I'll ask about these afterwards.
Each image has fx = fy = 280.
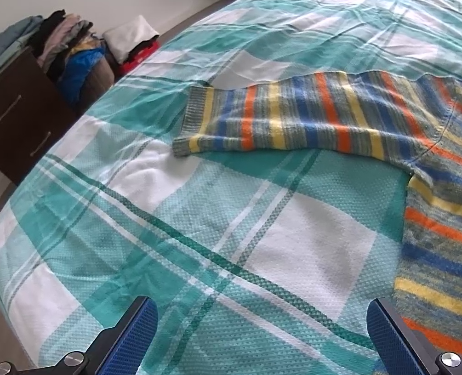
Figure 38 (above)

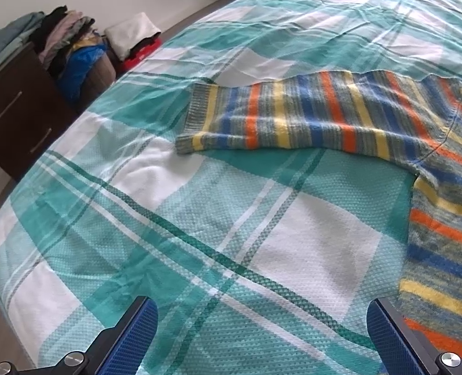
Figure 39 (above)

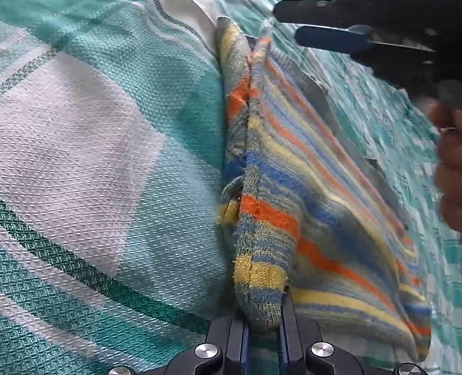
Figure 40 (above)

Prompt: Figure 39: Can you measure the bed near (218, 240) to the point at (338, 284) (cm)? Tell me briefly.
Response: 9.0 cm

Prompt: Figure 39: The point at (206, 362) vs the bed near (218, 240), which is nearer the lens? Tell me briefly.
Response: Closer: the point at (206, 362)

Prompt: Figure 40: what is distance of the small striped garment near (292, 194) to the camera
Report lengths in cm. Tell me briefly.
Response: 14.8 cm, roughly.

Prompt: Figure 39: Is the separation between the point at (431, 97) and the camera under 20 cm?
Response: No.

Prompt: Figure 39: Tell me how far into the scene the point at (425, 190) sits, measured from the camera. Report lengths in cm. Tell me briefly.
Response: Estimated at 18.4 cm.

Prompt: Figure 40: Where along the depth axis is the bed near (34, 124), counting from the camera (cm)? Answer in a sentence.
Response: The bed near (34, 124) sits about 7.4 cm away.

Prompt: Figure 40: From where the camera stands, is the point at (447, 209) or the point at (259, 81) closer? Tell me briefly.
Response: The point at (447, 209), I think.

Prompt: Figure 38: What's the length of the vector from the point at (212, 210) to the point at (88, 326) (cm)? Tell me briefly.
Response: About 13.6 cm, straight-line.

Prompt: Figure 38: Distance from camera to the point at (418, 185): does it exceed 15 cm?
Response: Yes.

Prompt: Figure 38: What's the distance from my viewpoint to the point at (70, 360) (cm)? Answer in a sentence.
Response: That's 6.5 cm.

